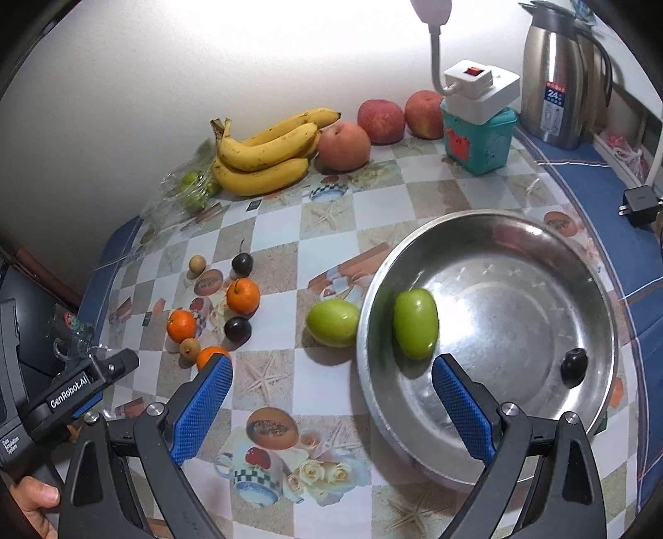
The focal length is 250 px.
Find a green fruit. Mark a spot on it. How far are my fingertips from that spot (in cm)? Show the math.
Where the fingertips would meet: pixel (332, 355), depth: about 12.9 cm
Green fruit: pixel (415, 324), depth: about 17.7 cm
Forward = object depth - fingertip depth = 17.7 - 12.9 = 4.8 cm
Right of the fingertips: about 6.1 cm
Down from the fingertips: about -0.8 cm
Straight-line distance = sqrt(forward^2 + right^2 + down^2) = sqrt(4.8^2 + 6.1^2 + (-0.8)^2) = 7.8 cm
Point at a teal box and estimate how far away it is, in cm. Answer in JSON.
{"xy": [479, 137], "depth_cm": 21.4}
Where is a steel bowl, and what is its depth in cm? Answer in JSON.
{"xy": [518, 311], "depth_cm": 18.0}
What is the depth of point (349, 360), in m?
0.210
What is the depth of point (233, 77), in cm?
31.1
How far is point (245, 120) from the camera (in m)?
0.382
